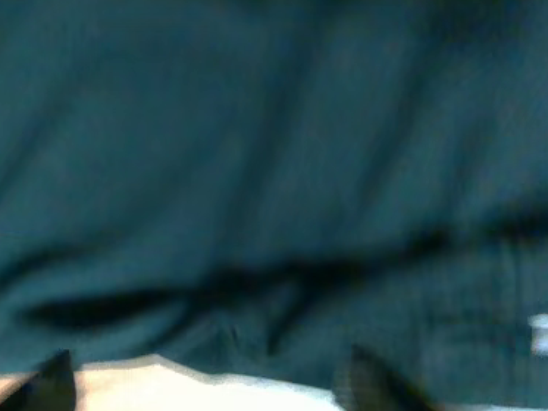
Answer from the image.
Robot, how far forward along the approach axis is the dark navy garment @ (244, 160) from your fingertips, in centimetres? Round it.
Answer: 12 centimetres
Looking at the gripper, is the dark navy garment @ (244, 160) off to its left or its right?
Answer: right
